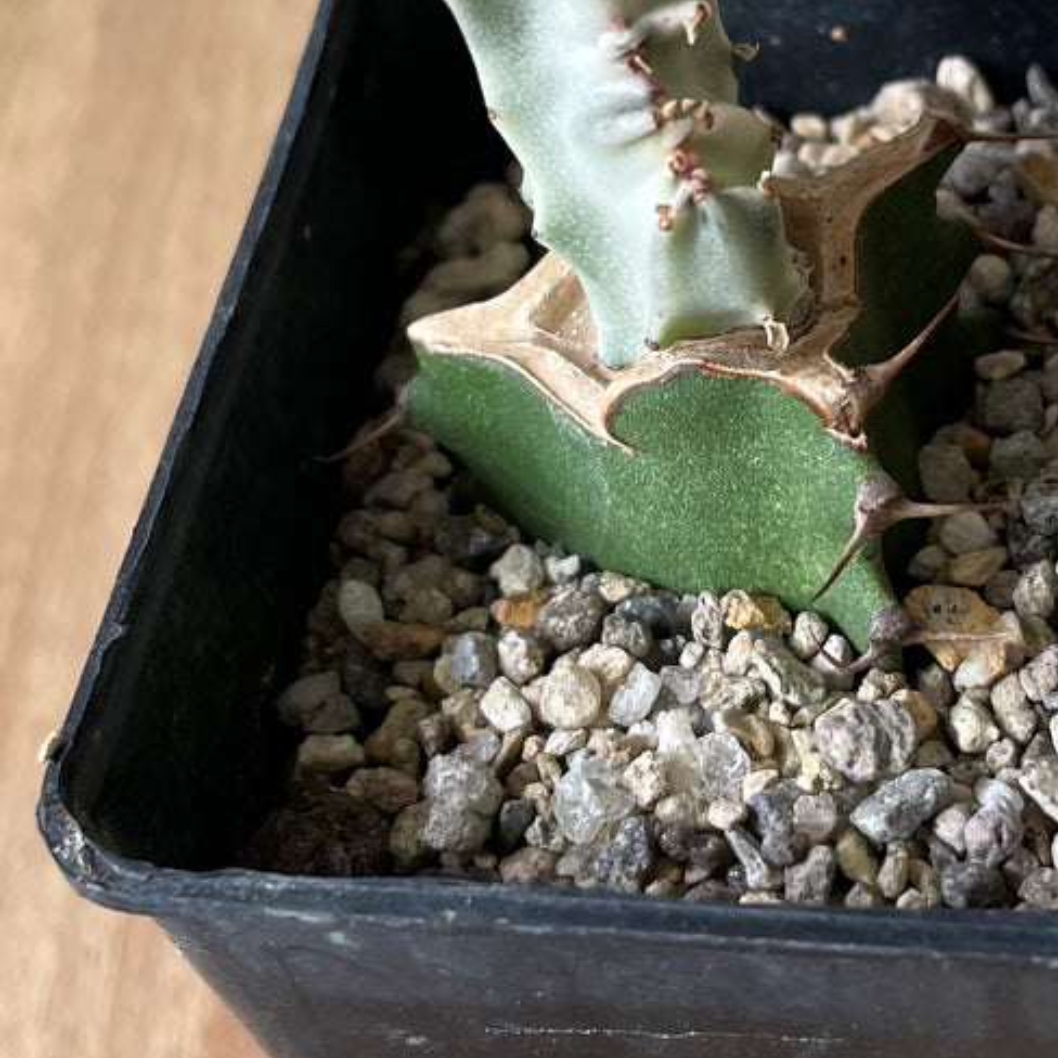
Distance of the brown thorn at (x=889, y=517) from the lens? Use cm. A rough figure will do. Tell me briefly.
Its depth is about 20 cm.
